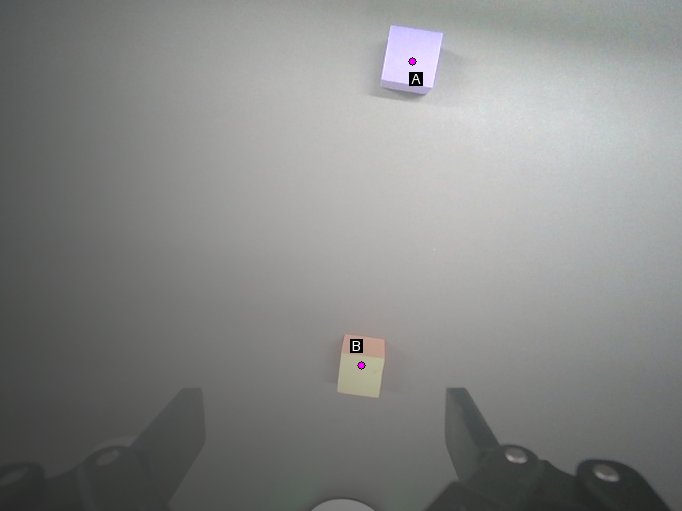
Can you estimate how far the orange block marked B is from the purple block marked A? About 39.6 centimetres.
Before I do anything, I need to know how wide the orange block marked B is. About 6.1 centimetres.
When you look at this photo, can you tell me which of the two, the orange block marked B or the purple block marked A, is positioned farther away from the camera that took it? The orange block.
